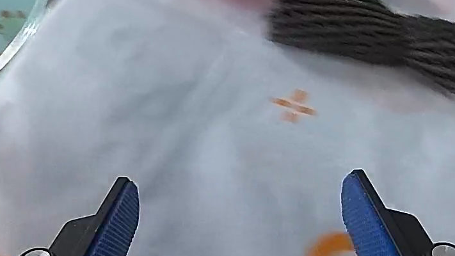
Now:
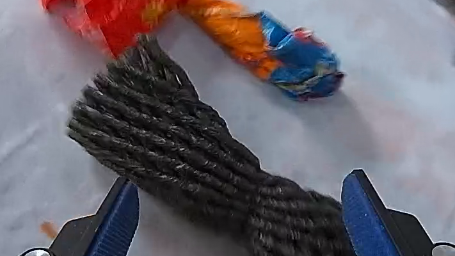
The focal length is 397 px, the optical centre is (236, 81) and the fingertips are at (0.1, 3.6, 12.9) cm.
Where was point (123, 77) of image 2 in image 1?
out of view
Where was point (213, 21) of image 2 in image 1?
out of view
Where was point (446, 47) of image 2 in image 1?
out of view
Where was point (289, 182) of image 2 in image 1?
[422, 18]
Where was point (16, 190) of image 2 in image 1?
[243, 89]
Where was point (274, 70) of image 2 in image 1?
out of view
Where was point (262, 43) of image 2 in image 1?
out of view
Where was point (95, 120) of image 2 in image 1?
[295, 14]
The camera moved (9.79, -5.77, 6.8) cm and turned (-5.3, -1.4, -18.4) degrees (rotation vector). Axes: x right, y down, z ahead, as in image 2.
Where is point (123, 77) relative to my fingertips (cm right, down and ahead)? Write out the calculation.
In image 1: out of view, so can't triangulate
Estimated depth ≈ 14.1 cm
Right of the camera = (x - centre x) × depth / focal length = (123 - 236) × 14.1 / 397 = -4.0 cm
Down from the camera = (y - centre y) × depth / focal length = (77 - 81) × 14.1 / 397 = -0.1 cm
Offset = (right, down, depth) - fingertips = (-4.0, -0.1, 14.1) - (0.1, 3.6, 12.9) = (-4.1, -3.7, 1.2) cm
Would the fingertips close on that exact spot? no
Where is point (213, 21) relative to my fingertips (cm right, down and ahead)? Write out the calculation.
In image 1: out of view, so can't triangulate
Estimated depth ≈ 18.8 cm
Right of the camera = (x - centre x) × depth / focal length = (213 - 236) × 18.8 / 397 = -1.1 cm
Down from the camera = (y - centre y) × depth / focal length = (21 - 81) × 18.8 / 397 = -2.8 cm
Offset = (right, down, depth) - fingertips = (-1.1, -2.8, 18.8) - (0.1, 3.6, 12.9) = (-1.2, -6.4, 5.9) cm
Would the fingertips close on that exact spot? no
